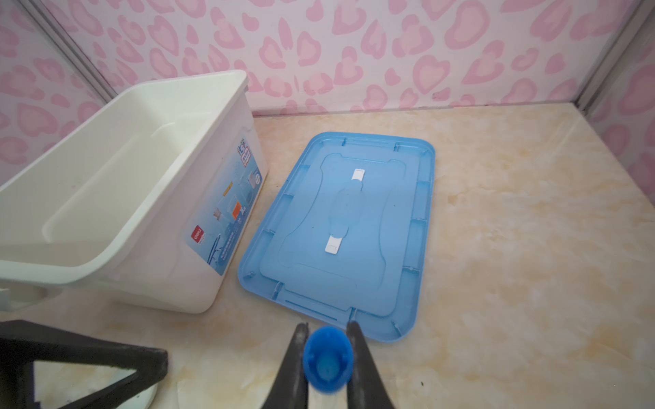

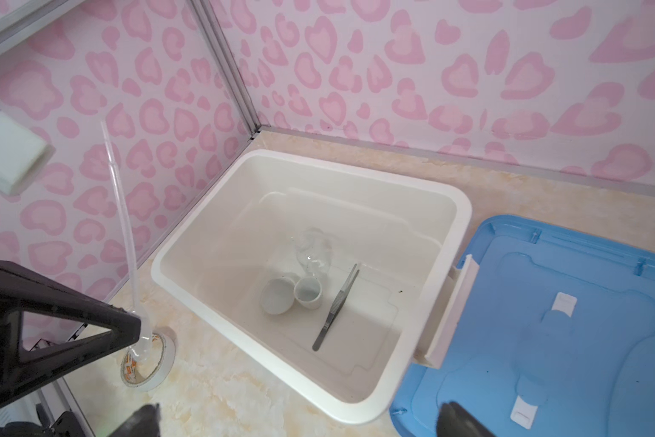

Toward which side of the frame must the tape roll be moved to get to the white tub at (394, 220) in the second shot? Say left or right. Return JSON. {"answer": "right"}
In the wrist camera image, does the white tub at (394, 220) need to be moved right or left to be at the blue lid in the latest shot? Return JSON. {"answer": "right"}
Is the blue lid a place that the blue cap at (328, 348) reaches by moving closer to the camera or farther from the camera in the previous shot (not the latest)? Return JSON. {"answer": "farther"}
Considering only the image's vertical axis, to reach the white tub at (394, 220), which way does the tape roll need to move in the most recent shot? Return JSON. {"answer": "up"}
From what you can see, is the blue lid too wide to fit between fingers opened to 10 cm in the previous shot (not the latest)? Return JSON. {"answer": true}
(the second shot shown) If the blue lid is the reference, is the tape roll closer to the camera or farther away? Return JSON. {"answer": "farther"}
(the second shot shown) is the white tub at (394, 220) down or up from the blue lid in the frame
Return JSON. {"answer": "up"}
